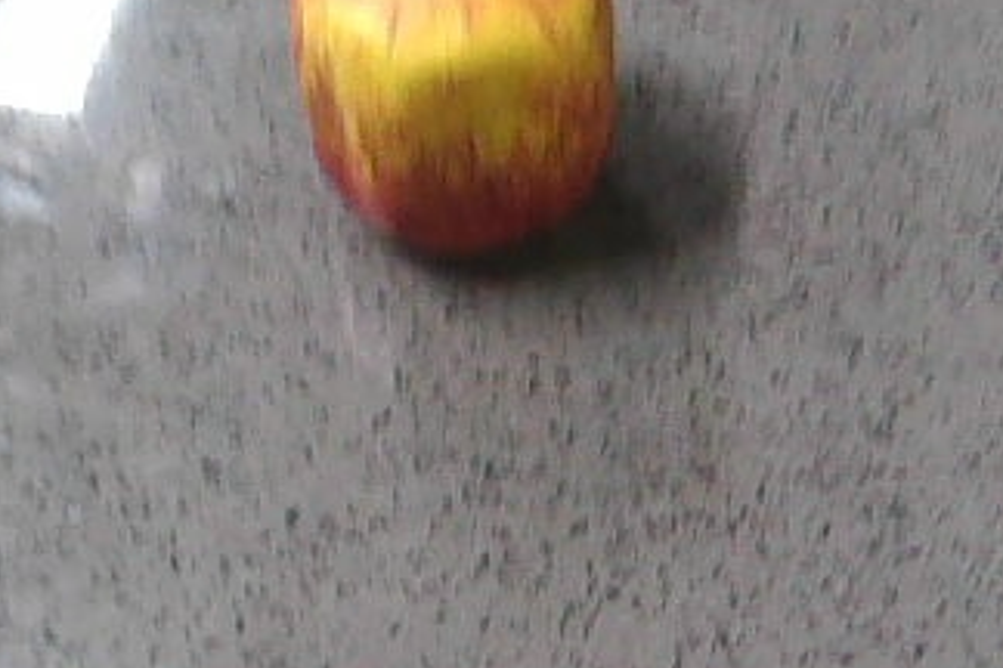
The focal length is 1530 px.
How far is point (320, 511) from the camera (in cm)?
29.7
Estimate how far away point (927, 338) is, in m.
0.33
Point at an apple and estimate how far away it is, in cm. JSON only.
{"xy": [453, 17], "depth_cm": 27.9}
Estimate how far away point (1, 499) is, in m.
0.29
